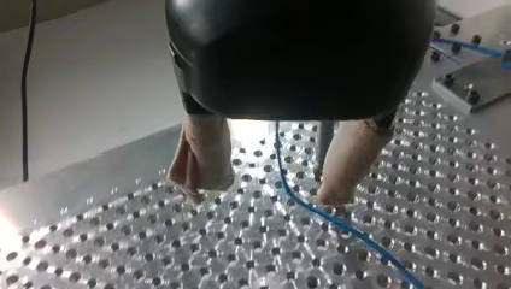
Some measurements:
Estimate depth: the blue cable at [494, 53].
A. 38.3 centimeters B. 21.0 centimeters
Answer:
A
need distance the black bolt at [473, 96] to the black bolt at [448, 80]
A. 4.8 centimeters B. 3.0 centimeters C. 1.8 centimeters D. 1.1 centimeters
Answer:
B
